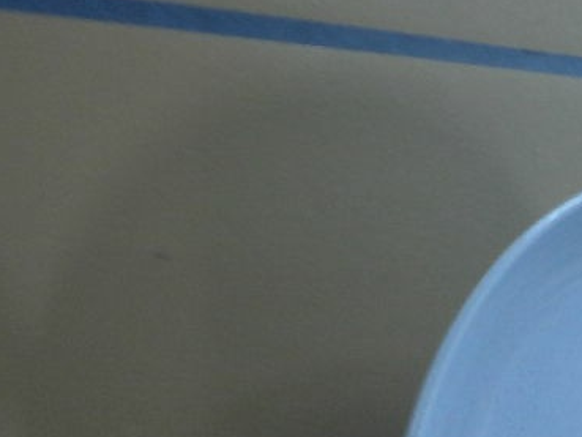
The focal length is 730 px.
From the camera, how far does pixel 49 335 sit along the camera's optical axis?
0.739 ft

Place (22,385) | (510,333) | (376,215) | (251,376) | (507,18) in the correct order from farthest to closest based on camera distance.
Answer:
(507,18) > (376,215) > (251,376) > (22,385) > (510,333)

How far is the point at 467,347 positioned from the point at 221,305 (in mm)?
95

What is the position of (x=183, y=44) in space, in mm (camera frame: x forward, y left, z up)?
(251, 37, 59)

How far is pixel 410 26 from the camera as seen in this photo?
28.7cm

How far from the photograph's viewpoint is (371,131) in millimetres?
276

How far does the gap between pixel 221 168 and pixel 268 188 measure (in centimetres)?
1.8

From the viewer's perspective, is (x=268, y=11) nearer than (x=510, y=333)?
No

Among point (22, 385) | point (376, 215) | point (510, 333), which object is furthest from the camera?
point (376, 215)

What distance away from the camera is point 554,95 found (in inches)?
12.35

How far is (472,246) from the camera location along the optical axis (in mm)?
289

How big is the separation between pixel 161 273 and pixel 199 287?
0.013 metres

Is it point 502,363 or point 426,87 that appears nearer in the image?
point 502,363

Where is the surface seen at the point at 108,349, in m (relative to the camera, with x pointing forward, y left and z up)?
(0.231, 0.056, -0.040)

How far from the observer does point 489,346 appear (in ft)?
0.595

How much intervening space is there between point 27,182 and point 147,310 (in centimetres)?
5.3

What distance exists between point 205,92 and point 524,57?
14.3 centimetres

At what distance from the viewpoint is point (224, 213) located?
250 millimetres

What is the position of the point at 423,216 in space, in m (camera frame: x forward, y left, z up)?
(0.283, -0.051, 0.001)

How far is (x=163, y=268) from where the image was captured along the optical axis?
24.0 centimetres

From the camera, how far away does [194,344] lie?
24.1 centimetres

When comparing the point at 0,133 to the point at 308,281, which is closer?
the point at 0,133

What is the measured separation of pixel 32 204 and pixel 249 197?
0.069 metres
